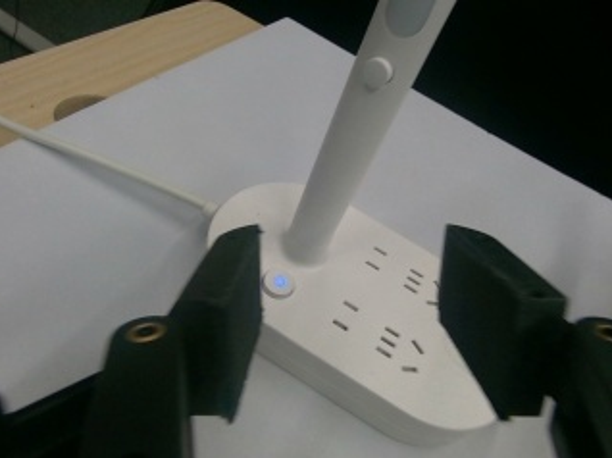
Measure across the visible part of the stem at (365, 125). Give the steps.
Real size ≈ 2.0 cm
Edge pixels: (335, 110), (383, 135)
Apparent size = √((383 - 335)² + (135 - 110)²) = 54 px
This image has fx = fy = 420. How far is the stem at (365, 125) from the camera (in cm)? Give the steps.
Depth = focal length × real size / apparent size = 420 × 2.0 / 54 = 15.6 cm
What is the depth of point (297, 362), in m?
0.201
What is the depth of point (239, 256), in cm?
8.6
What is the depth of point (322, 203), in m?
0.187
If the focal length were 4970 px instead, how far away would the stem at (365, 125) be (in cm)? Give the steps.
Depth = focal length × real size / apparent size = 4970 × 2.0 / 54 = 184.1 cm
